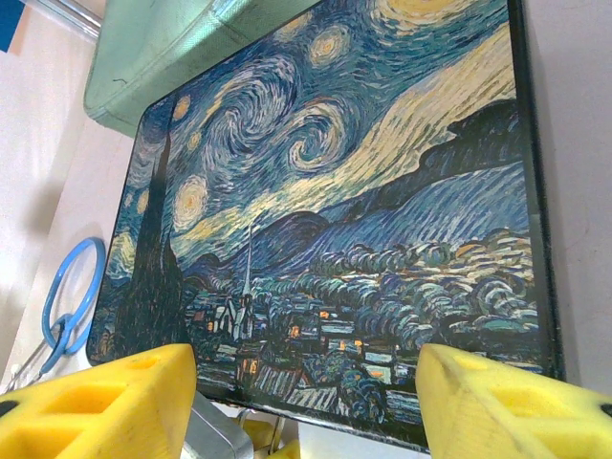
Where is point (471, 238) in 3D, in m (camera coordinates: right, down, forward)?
(0.047, 0.003, 0.105)

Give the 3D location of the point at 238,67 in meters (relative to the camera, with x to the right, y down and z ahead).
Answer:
(-0.035, -0.086, 0.200)

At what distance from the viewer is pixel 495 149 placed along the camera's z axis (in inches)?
4.18

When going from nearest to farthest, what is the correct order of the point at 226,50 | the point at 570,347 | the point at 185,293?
the point at 570,347 < the point at 185,293 < the point at 226,50

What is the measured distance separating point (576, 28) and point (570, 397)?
0.626 feet

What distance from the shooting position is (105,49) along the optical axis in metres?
0.378

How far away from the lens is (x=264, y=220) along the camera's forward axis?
6.29 inches

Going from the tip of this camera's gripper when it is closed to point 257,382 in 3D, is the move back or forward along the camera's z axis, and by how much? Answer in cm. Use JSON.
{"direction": "forward", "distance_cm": 4.4}

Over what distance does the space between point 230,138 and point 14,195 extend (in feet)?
2.102

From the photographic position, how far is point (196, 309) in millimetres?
172

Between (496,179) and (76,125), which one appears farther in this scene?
(76,125)

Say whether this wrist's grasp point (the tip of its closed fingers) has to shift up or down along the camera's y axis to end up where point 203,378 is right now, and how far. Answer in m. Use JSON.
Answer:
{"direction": "down", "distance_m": 0.028}

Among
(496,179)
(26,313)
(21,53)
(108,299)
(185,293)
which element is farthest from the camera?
(21,53)

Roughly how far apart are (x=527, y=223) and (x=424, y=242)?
28mm

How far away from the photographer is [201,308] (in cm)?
17.0

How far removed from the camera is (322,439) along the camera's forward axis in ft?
0.679

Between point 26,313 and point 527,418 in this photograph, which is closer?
point 527,418

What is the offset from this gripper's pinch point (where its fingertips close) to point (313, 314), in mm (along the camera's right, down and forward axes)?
(2, -4, 38)

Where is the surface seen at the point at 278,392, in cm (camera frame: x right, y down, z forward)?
(-0.9, 5.7, 13.1)

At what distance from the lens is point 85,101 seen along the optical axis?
368 mm

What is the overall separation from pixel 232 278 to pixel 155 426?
9.2 cm

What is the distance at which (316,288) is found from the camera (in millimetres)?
134

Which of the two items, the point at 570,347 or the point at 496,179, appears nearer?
the point at 496,179

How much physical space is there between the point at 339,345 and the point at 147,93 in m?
0.287

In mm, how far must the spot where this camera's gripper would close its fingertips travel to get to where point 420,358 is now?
28

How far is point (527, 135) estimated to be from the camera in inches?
3.99

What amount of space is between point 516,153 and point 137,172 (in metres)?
0.219
